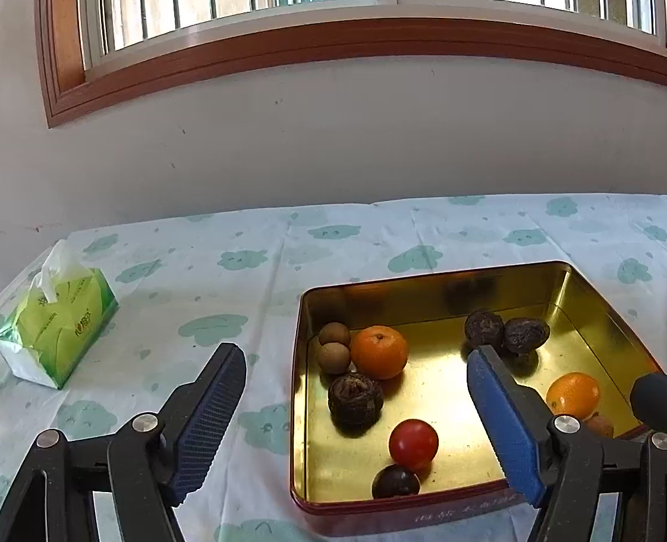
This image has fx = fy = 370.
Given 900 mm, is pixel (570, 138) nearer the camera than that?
Yep.
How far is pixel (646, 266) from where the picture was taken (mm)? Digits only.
330
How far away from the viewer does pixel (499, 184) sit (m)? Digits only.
0.635
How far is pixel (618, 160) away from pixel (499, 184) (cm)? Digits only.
29.7
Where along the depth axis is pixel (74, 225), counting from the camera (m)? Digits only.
0.756
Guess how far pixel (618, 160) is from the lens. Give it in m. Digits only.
0.575
